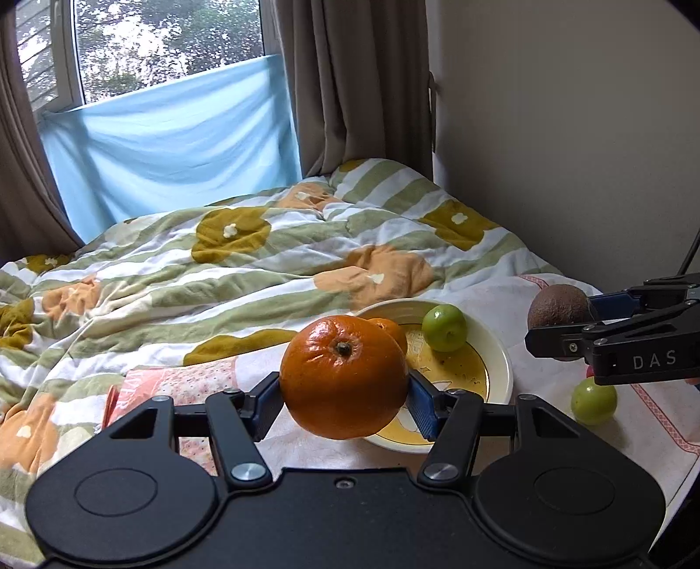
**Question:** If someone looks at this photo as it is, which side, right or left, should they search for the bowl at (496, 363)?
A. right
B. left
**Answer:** A

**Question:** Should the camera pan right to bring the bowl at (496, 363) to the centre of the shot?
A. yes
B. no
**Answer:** A

